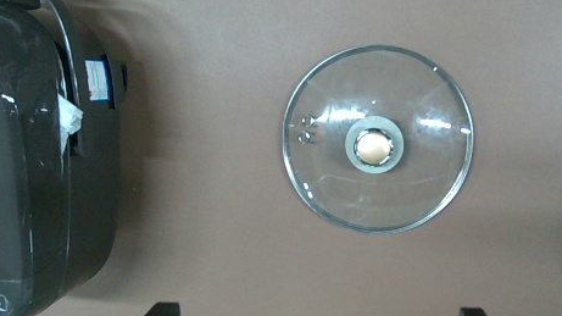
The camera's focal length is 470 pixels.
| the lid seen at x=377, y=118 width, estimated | 240 mm |
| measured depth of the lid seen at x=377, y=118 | 563 mm |
